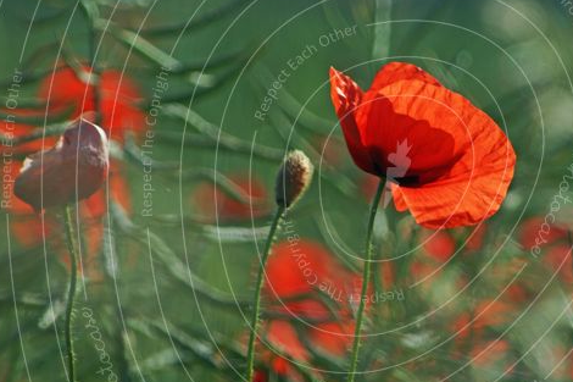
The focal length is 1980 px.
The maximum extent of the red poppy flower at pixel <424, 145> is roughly 6.6 cm.
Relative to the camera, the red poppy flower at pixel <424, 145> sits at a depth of 60.4 cm.
